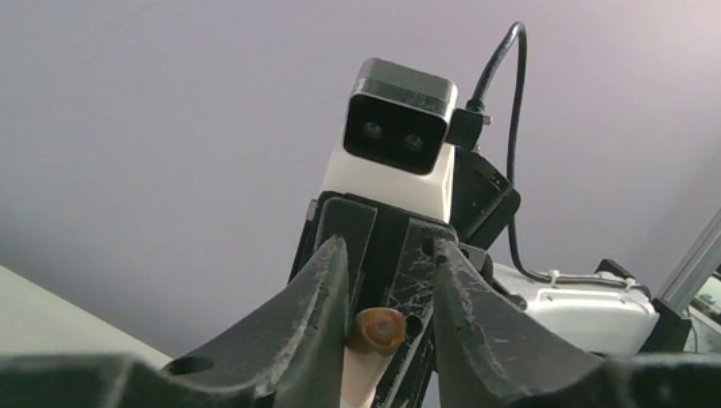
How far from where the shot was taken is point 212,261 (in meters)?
0.82

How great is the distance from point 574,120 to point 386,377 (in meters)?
0.64

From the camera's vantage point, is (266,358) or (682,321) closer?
(266,358)

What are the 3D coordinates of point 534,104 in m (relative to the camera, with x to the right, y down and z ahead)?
(0.230, -0.132, 0.749)

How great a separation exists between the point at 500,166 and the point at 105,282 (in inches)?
22.46

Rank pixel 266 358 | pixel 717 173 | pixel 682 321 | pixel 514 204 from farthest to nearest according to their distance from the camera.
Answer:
pixel 717 173 > pixel 682 321 > pixel 514 204 > pixel 266 358

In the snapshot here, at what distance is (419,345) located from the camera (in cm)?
24.5

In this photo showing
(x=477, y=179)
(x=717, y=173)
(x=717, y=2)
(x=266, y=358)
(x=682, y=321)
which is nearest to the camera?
(x=266, y=358)

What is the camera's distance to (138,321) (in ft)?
2.77

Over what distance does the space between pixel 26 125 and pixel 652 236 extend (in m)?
0.86

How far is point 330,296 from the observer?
0.361 feet

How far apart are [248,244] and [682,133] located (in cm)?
61.1

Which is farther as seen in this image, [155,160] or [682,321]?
[155,160]

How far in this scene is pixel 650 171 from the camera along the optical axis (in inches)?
30.11

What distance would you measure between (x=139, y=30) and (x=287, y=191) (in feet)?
0.92

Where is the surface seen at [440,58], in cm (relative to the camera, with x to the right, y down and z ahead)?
(10.4, -18.9, 74.0)

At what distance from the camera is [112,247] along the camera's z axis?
82.3cm

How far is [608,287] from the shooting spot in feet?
1.57

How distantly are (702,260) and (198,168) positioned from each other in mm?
699

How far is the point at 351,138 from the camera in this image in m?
0.24

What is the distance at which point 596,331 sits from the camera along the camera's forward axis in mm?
446

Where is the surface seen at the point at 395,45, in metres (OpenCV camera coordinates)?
(0.046, -0.205, 0.739)

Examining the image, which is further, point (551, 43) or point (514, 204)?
point (551, 43)
